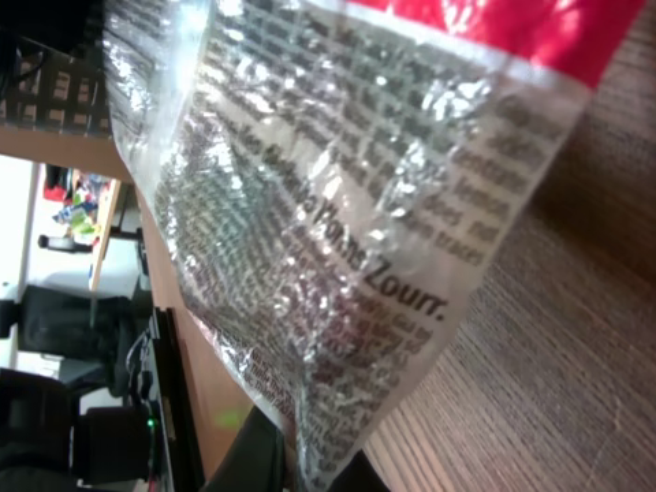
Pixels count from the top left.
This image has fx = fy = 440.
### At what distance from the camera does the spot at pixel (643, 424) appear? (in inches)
4.6 inches

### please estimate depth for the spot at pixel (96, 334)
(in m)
2.505 metres

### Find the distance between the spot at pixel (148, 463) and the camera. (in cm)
36.6 centimetres

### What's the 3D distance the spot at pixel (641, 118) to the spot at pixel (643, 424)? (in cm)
8.2 centimetres

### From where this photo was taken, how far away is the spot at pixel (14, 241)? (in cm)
232.0 centimetres

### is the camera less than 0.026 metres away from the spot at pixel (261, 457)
nope

